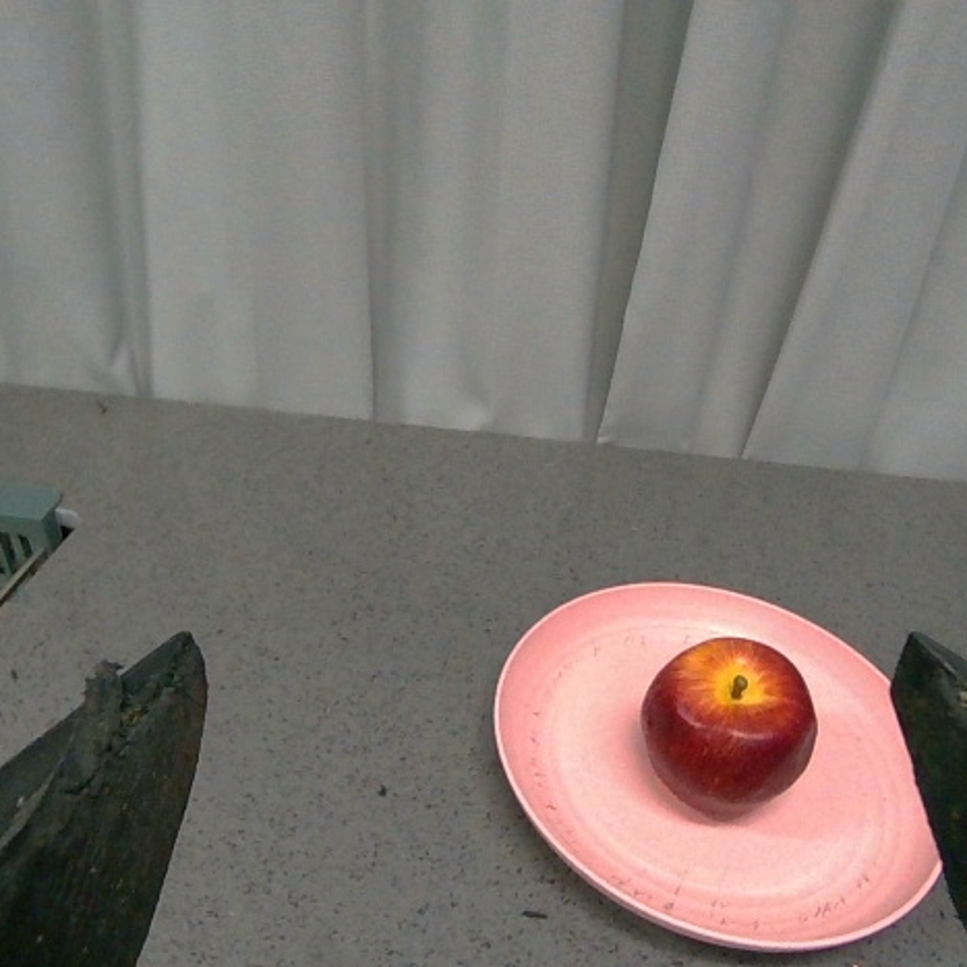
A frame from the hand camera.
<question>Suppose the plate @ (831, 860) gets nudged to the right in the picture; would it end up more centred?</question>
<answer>no</answer>
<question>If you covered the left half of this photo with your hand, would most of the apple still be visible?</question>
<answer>yes</answer>
